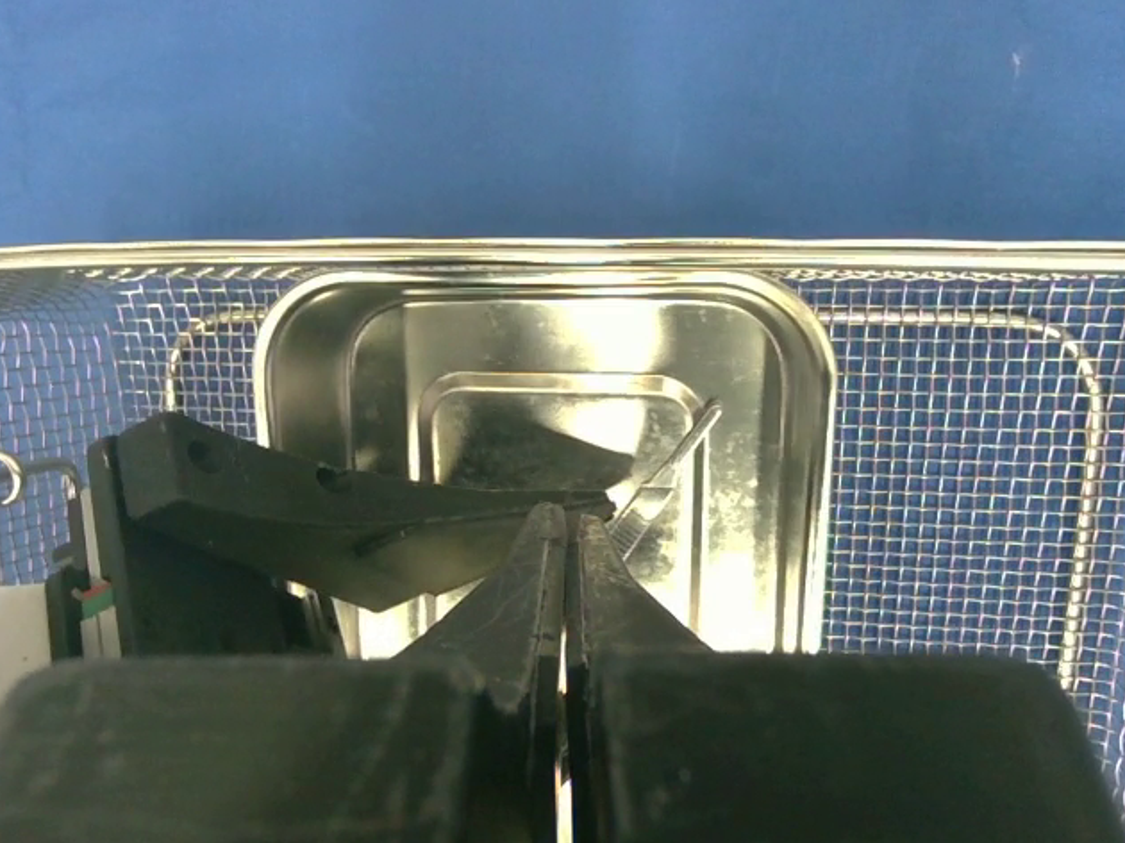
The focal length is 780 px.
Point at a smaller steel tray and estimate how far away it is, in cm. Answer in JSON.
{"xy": [477, 379], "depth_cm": 25.1}
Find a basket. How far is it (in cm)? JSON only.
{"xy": [1088, 490], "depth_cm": 22.9}
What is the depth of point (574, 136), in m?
0.239
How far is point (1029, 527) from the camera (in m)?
0.233
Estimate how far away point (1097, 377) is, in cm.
22.3
